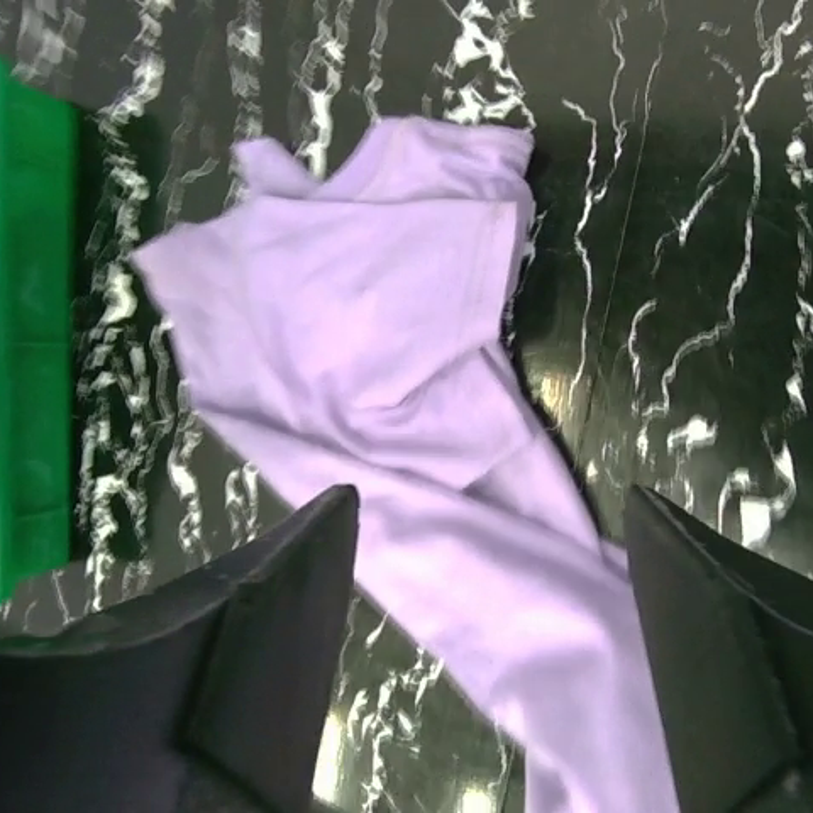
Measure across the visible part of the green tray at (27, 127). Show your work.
Actual span ≈ 34.7 cm
Edges: (11, 78), (11, 593)
Apparent span = 593 - 78 = 515 px
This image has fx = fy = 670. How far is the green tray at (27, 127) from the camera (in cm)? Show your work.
Distance from the camera = focal length · actual span / apparent span = 670 · 34.7 / 515 = 45.1 cm
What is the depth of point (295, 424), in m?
0.390
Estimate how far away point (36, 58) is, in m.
0.486
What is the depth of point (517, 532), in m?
0.331
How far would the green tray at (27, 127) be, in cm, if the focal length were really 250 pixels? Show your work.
Distance from the camera = focal length · actual span / apparent span = 250 · 34.7 / 515 = 16.8 cm
